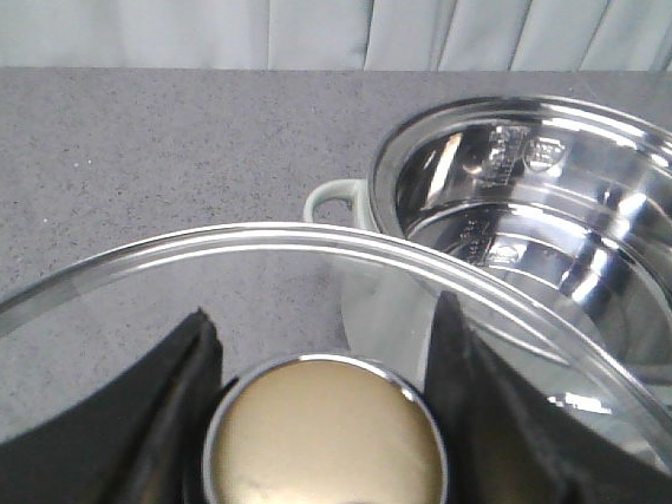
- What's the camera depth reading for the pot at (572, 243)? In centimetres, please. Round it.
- Somewhere near 43 centimeters.
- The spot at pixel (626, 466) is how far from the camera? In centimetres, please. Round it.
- That's 7 centimeters.
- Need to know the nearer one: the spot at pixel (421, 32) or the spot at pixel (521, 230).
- That would be the spot at pixel (521, 230).
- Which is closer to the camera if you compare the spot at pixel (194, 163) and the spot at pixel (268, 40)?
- The spot at pixel (194, 163) is closest.
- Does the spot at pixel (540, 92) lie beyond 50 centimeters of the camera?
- yes
